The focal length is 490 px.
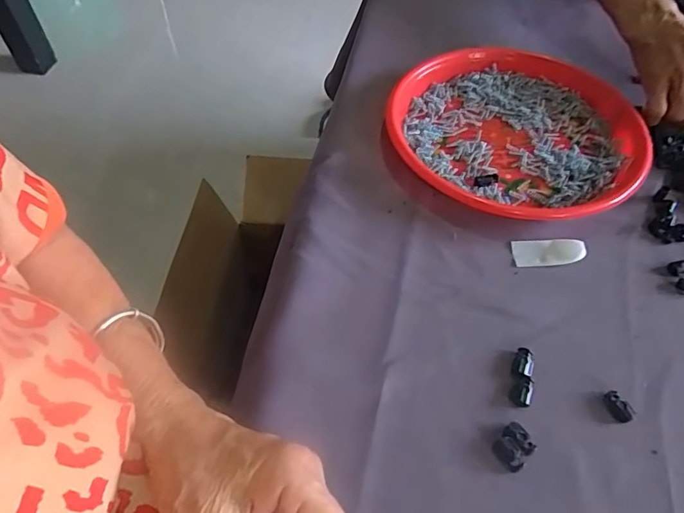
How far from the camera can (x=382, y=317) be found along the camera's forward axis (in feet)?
1.21

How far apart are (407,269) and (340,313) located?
67 mm

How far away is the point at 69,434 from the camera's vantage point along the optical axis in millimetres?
203

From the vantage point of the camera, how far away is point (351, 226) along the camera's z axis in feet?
1.38

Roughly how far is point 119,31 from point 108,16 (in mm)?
69

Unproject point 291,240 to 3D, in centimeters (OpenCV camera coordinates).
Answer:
(-4.3, -1.4, 41.6)

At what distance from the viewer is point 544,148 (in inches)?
18.31

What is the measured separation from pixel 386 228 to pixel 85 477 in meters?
0.28

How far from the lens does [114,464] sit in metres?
0.22

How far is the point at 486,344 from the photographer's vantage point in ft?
1.16

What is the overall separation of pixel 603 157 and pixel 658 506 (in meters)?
0.30

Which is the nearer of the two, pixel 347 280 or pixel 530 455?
pixel 530 455

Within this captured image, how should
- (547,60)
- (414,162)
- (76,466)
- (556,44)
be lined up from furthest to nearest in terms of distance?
(556,44) > (547,60) > (414,162) > (76,466)

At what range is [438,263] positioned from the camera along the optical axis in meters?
0.40

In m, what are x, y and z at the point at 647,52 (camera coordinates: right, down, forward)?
(0.299, -0.200, 0.478)

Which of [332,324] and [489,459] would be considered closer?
[489,459]

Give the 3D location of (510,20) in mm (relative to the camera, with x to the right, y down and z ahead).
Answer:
(211, -296, 611)

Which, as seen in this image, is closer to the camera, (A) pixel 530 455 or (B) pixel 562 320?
(A) pixel 530 455

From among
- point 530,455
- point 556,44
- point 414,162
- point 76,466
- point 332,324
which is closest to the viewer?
point 76,466

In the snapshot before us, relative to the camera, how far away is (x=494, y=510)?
0.29 meters

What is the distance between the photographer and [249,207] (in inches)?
32.60

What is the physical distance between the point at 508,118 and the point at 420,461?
348 millimetres

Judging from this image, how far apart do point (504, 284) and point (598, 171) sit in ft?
0.50
